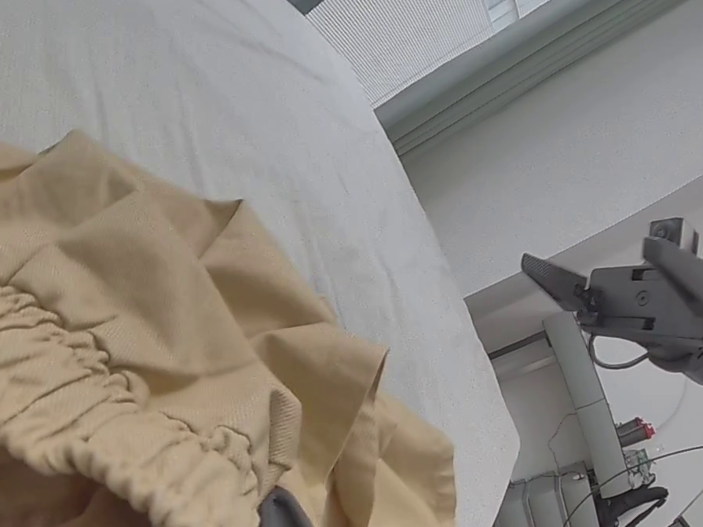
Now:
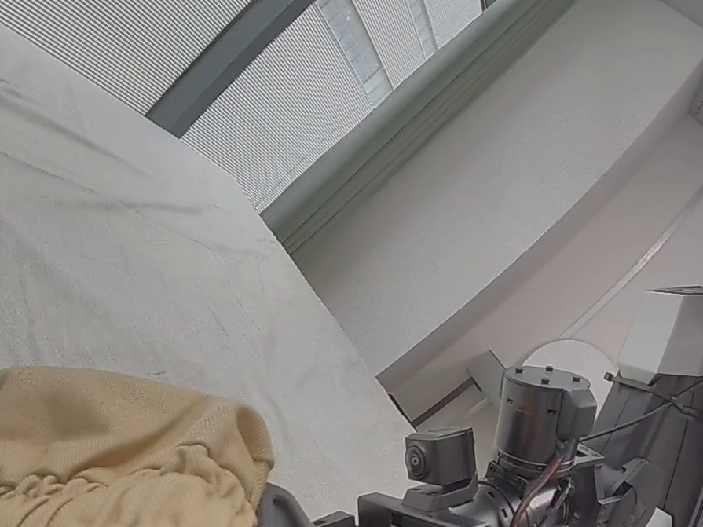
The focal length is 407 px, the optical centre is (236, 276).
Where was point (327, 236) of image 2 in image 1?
[436, 148]
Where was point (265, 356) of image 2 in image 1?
[380, 228]
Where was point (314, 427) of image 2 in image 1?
[416, 309]
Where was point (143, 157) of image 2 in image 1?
[276, 17]
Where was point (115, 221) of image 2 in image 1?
[255, 60]
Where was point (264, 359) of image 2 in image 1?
[379, 230]
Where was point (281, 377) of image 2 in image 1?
[392, 252]
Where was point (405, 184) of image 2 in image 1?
[525, 113]
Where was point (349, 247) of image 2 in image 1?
[453, 165]
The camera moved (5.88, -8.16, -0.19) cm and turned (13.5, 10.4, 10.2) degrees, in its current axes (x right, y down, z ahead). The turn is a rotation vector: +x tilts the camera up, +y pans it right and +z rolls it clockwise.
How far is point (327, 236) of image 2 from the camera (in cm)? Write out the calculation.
Match in image 1: (436, 148)
Lens distortion: too large to triangulate
Depth ≈ 214.7 cm
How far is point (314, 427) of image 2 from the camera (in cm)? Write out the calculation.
Match in image 1: (416, 309)
Lens distortion: too large to triangulate
Depth ≈ 58.2 cm
